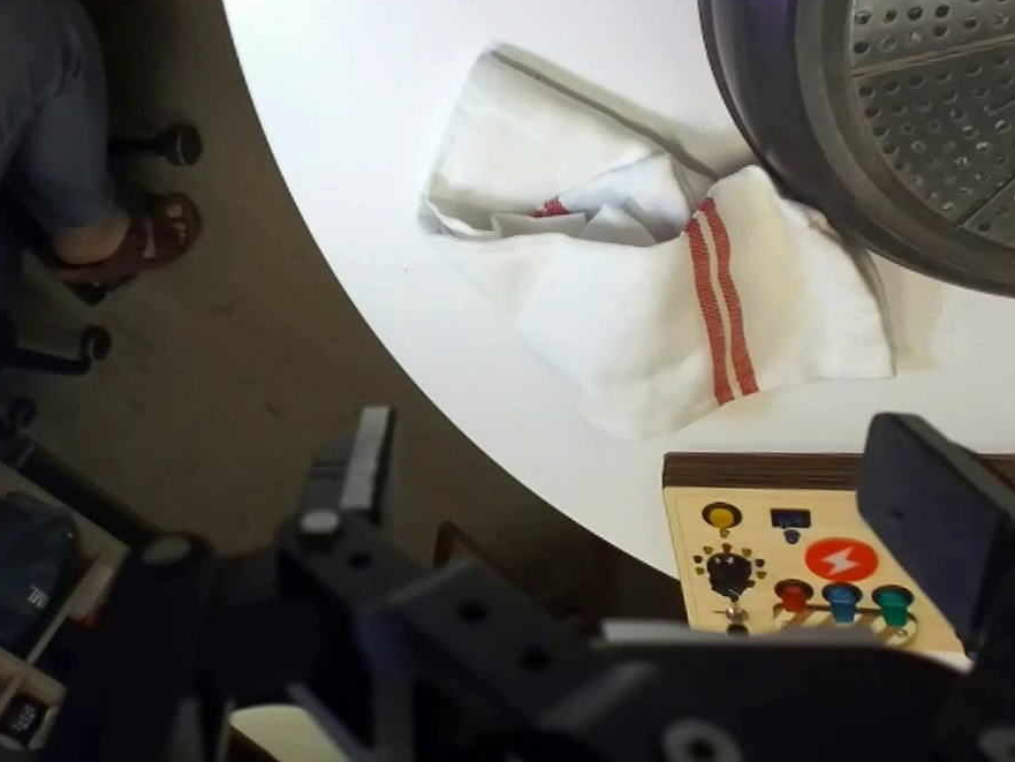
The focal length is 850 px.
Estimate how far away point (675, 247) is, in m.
0.376
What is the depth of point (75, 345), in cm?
200.4
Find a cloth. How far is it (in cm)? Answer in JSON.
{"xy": [675, 281], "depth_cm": 39.1}
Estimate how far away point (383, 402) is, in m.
1.877
